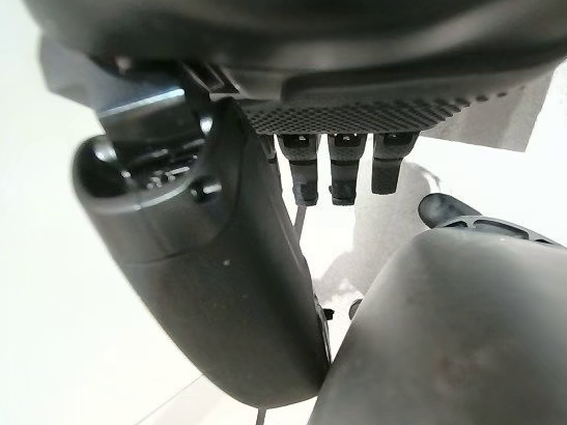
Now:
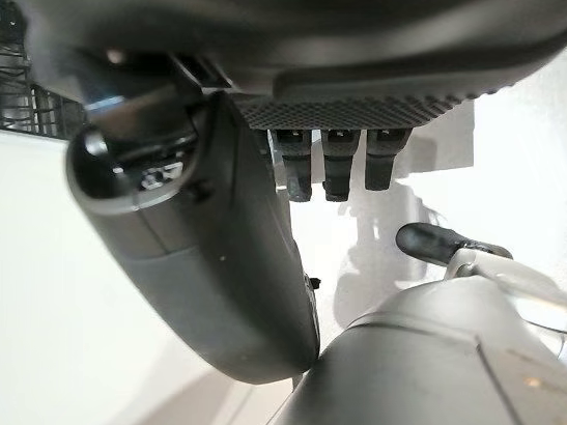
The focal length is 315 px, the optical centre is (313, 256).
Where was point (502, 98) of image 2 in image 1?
out of view
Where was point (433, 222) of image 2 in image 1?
[462, 199]
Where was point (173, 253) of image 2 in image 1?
on the gripper
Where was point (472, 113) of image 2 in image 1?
[542, 94]
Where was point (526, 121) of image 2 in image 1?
out of view
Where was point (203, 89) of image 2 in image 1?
on the gripper
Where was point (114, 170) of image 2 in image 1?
on the gripper
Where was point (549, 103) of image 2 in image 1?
out of view
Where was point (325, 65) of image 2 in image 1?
on the gripper
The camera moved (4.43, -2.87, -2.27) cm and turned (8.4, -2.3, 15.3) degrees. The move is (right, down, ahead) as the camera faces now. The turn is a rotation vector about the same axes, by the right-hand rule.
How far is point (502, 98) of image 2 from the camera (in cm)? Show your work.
In image 1: out of view, so can't triangulate
Estimated depth ≈ 59.7 cm
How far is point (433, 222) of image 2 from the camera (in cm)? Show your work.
In image 1: (462, 199)
Lens distortion: small
Corrected for the turn = (462, 199) rotated by (-8.4, 2.3, -15.3) degrees = (459, 206)
Disparity in x = 459 - 433 = 26 px
Pixels from centre = 459 - 313 = 146 px
Depth = (focal length * move right - pixels from centre * move ahead) / disparity = (315 * 4.43 - 146 * (-2.27)) / 26 = (1395.45 - (-331.42)) / 26 = 1726.87 / 26 = 66.4 cm
